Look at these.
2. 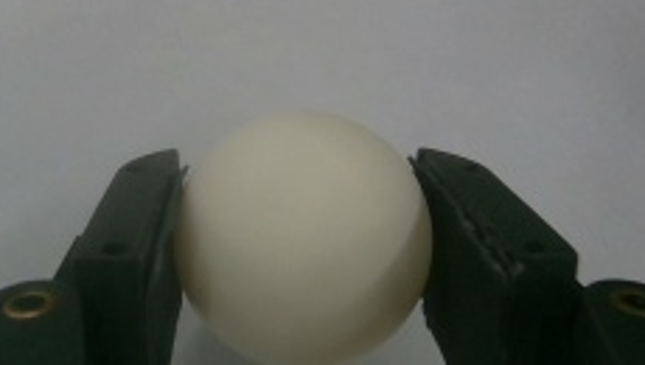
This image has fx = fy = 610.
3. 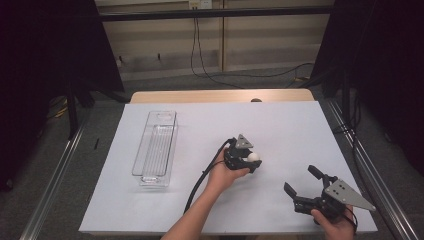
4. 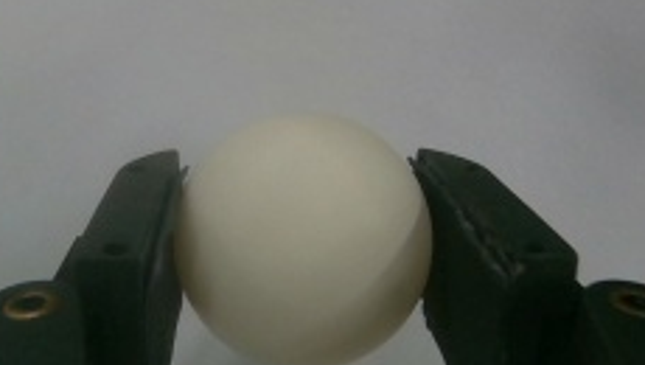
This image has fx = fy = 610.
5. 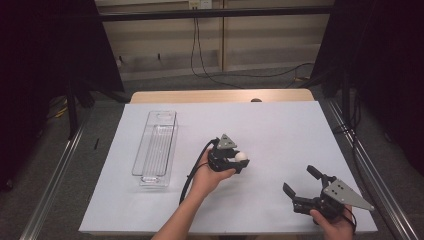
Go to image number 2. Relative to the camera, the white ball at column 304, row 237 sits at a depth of 0.070 m.
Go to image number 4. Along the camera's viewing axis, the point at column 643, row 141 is 0.224 m out.
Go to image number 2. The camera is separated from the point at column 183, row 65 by 0.163 m.
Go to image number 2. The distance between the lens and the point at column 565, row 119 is 0.183 m.
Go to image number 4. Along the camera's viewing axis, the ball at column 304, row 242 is 0.071 m out.
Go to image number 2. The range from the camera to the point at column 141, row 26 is 0.168 m.
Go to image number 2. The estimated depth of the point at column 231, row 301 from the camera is 0.079 m.
